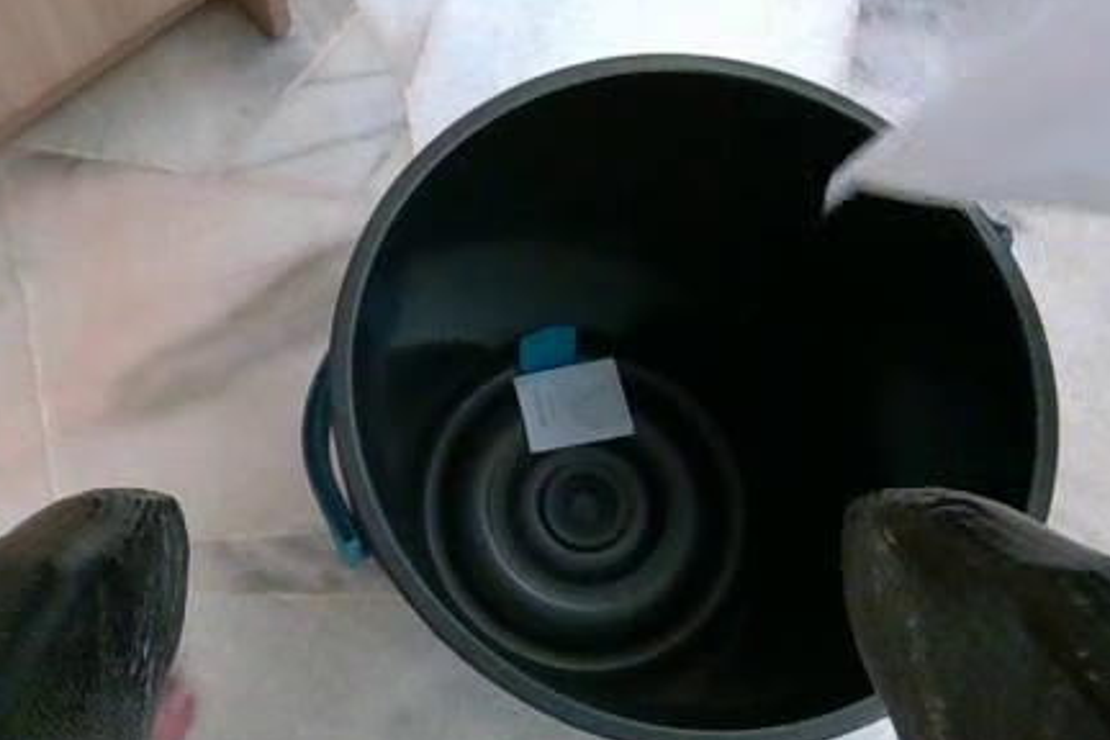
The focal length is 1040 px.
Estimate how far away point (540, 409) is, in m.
0.69
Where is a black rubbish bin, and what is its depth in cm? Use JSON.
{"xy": [641, 581], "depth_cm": 66.2}
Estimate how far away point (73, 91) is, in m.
0.73
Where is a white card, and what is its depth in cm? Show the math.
Location: (571, 407)
Endpoints: (523, 415), (621, 396)
Span in pixels = sqrt((621 - 523)^2 + (415 - 396)^2) = 100 px
Physical span: about 6.7 cm
Depth = focal length * physical span / span in pixels = 1040 * 6.7 / 100 = 69.7 cm
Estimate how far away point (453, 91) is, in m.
0.77
